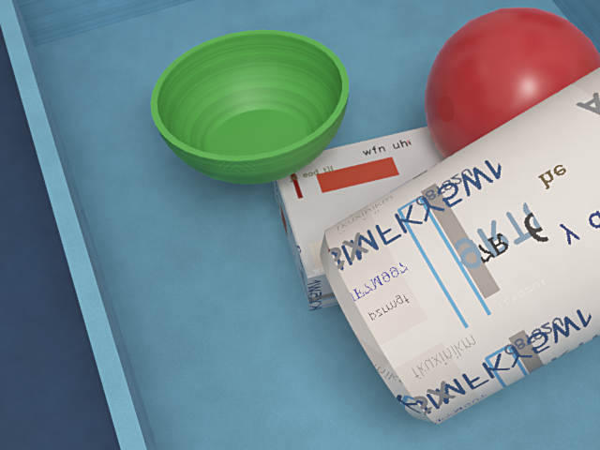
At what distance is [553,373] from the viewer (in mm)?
404

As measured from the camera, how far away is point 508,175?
327 millimetres

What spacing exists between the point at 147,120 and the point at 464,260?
23.5cm

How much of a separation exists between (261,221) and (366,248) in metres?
0.129

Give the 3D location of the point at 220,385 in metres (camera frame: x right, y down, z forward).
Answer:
(-0.034, 0.069, 0.409)

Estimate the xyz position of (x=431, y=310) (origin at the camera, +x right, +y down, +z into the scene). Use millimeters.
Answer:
(45, 29, 323)

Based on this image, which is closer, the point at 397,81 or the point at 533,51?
the point at 533,51

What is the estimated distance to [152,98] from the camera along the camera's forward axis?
0.426 m

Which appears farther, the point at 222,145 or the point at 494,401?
the point at 222,145

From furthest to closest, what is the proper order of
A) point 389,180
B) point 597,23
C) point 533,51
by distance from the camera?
point 597,23 → point 389,180 → point 533,51

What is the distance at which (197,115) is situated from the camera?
1.482ft

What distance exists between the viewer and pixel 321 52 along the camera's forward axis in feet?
1.440

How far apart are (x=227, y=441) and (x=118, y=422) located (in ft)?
0.264

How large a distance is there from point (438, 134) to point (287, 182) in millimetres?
72

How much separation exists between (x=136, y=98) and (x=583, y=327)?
279mm

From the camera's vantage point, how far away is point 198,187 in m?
0.473

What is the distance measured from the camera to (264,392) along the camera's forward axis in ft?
1.332

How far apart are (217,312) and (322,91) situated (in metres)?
0.114

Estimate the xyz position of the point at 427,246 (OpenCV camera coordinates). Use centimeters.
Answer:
(4.4, 0.7, 32.7)

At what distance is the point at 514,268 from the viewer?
1.048ft

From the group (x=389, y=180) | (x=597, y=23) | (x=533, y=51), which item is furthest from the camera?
(x=597, y=23)

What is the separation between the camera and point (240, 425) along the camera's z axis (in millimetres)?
398
